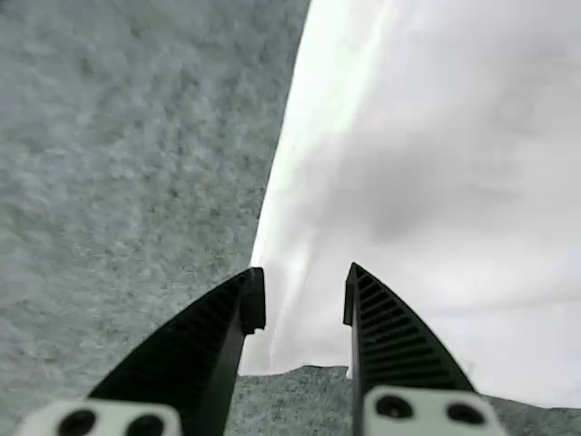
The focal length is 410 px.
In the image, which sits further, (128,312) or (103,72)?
(128,312)

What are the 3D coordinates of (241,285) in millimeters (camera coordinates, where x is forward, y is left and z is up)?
(120, 11, -21)

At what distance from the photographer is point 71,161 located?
0.139 m

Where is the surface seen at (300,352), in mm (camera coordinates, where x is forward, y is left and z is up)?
(176, -9, -60)

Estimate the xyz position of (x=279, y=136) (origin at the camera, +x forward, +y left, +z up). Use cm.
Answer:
(13.5, 0.0, 2.5)

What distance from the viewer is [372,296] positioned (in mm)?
112

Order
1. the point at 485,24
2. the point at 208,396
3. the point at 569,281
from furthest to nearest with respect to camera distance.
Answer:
the point at 569,281 > the point at 485,24 > the point at 208,396

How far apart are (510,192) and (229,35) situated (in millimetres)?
108

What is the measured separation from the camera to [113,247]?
154 mm

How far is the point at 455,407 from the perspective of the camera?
74 mm

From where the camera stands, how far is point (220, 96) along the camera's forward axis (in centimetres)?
12.9

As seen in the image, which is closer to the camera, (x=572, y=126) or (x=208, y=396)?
(x=208, y=396)

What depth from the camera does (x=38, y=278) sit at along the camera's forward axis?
0.161 m

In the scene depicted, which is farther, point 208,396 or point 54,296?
point 54,296

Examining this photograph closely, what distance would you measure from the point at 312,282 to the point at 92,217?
8.4cm

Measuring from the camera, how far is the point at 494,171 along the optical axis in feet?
0.462

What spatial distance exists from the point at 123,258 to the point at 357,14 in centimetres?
11.6

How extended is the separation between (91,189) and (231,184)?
0.048 meters

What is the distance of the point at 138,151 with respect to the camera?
0.449 feet

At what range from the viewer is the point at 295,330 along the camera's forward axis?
17.0 cm

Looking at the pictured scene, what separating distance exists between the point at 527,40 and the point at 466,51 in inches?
0.70

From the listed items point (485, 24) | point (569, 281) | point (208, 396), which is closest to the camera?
point (208, 396)

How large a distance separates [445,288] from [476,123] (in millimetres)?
63
